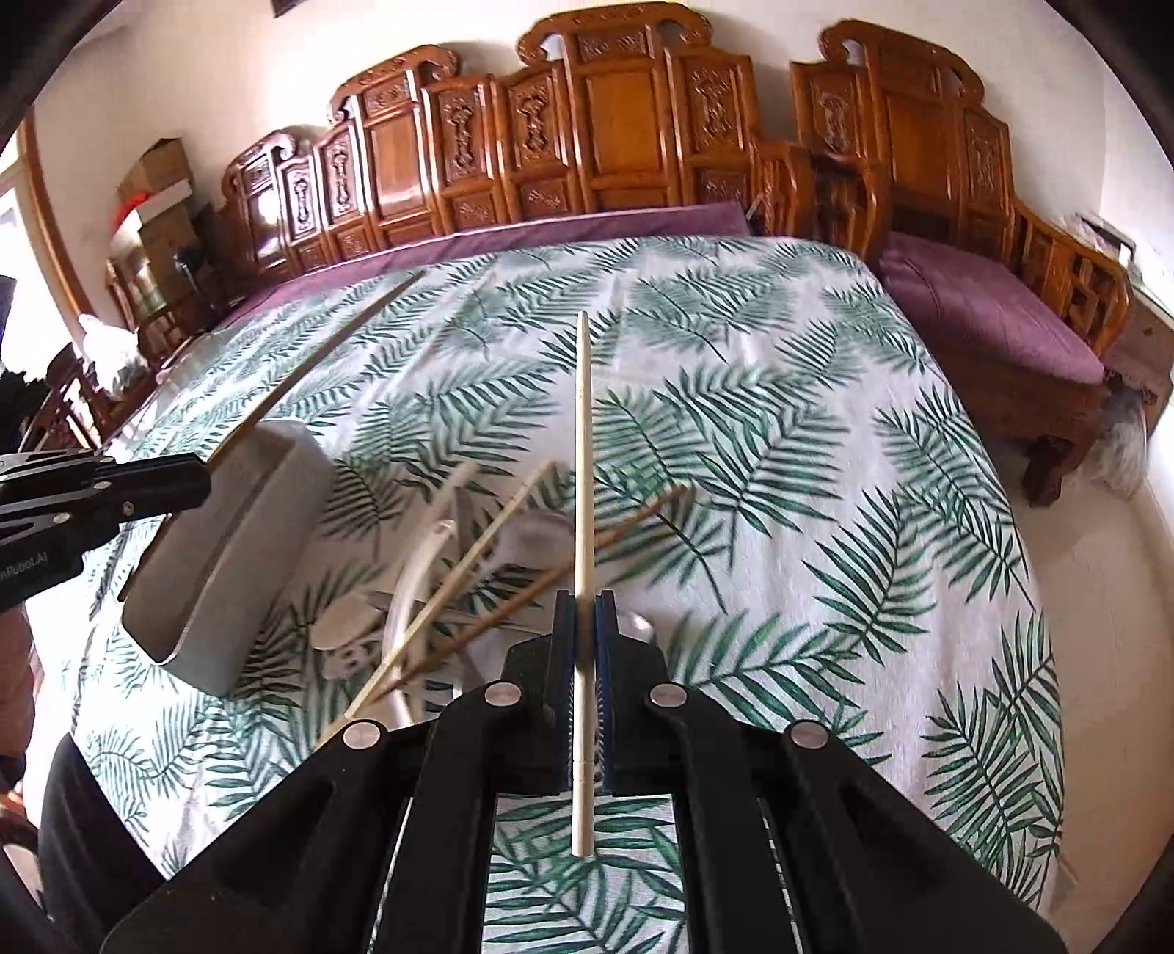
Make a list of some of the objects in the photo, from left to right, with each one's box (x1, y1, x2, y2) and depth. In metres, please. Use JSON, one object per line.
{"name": "purple seat cushion", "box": [224, 201, 751, 325], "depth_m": 0.867}
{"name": "metal spoon", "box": [366, 591, 655, 643], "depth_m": 0.211}

